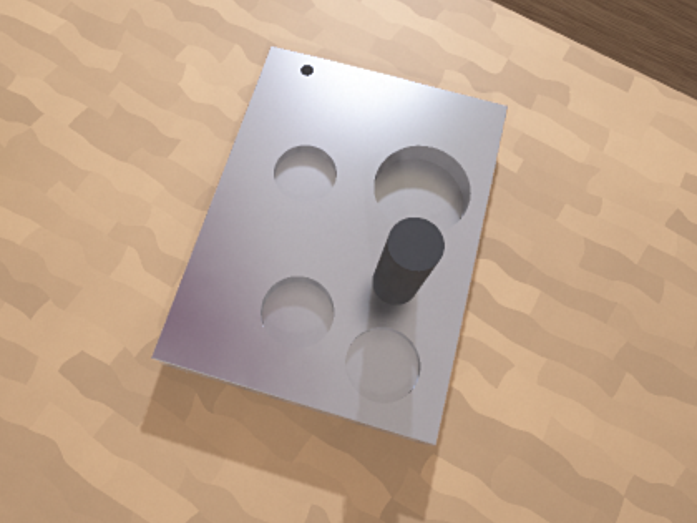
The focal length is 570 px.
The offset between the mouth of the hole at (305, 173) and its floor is 0.7cm.
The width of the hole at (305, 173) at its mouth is 3.2cm.
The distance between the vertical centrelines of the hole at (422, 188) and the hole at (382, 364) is 9.1cm.
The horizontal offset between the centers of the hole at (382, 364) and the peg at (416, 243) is 3.9cm.
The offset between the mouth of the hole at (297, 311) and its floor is 0.9cm.
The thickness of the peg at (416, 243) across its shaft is 2.2cm.
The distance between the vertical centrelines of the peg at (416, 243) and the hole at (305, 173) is 7.2cm.
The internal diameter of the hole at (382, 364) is 3.4cm.
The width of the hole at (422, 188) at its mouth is 4.9cm.
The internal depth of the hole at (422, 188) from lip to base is 1.5cm.
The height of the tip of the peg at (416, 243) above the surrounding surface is 5.5cm.
